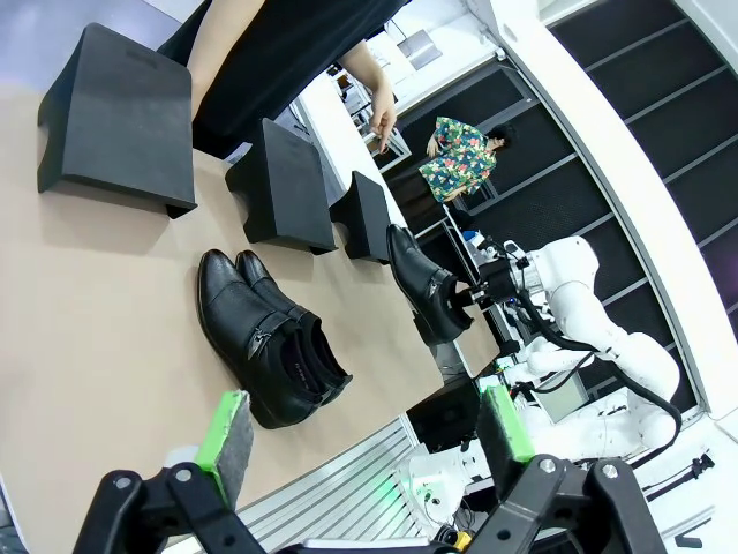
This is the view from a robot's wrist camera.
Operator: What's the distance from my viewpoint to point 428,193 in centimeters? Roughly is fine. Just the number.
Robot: 341
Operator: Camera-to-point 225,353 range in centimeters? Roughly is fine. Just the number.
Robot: 53
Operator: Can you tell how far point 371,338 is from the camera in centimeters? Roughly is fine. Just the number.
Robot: 98
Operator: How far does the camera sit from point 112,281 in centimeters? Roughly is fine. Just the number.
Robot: 43
